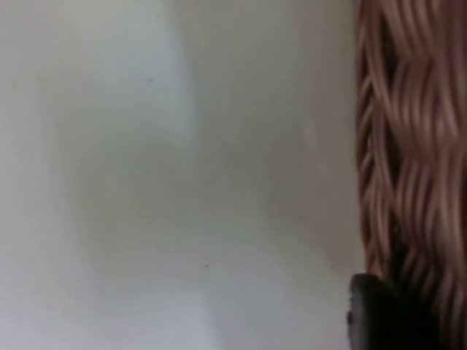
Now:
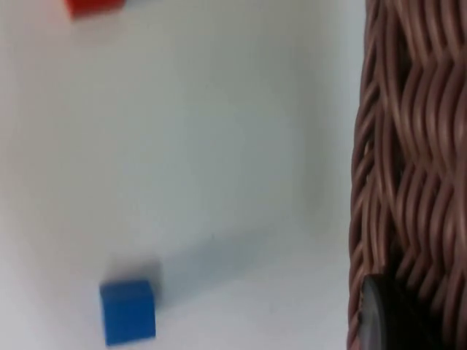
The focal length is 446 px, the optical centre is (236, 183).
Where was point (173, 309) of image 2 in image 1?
out of view
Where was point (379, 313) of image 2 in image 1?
on the gripper
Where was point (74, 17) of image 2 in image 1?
out of view
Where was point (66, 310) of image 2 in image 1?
out of view
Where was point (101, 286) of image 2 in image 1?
out of view
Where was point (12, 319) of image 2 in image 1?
out of view
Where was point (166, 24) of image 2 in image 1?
out of view
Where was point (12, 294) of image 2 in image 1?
out of view
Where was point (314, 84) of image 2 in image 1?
out of view
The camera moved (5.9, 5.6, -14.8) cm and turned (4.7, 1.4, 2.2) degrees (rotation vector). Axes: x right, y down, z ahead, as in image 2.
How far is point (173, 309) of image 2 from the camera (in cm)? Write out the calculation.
Same point in image 1: out of view, so can't triangulate
Estimated depth ≈ 30.1 cm
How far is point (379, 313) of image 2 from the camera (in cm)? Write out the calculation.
Same point in image 1: it moves with the camera, so can't triangulate
Estimated depth ≈ 11.5 cm
